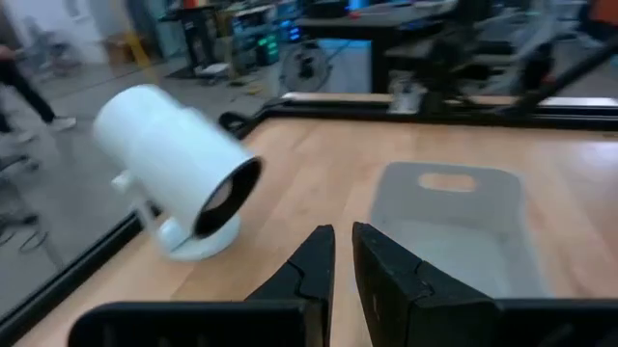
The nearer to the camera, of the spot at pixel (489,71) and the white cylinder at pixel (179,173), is the white cylinder at pixel (179,173).
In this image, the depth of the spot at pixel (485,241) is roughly 0.344 m.
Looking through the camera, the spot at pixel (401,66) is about 0.971 m away.
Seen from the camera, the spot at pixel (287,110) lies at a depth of 0.725 m.
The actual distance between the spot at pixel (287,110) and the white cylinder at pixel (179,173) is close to 0.461 m.
